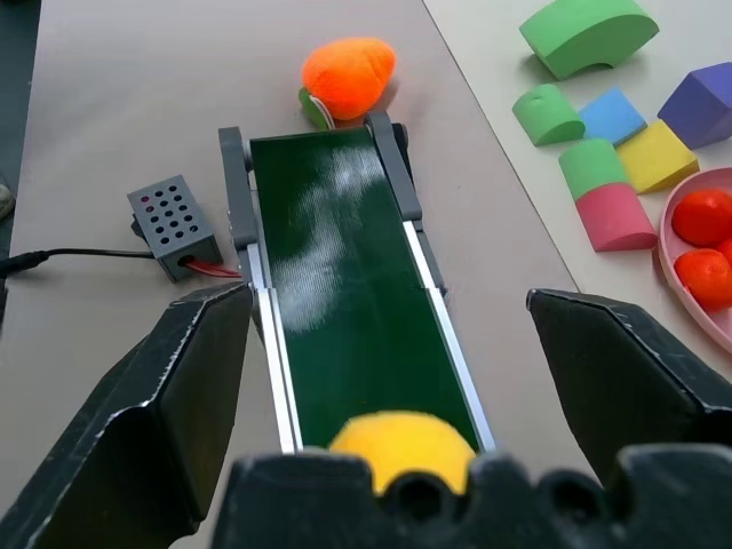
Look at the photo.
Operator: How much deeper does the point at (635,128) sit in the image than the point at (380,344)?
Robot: about 14.0 centimeters
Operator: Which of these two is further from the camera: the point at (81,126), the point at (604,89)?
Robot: the point at (604,89)
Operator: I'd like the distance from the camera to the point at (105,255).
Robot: about 28.9 centimeters
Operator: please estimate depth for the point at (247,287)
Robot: about 10.1 centimeters
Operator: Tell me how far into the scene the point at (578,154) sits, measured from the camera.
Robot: about 36.6 centimeters
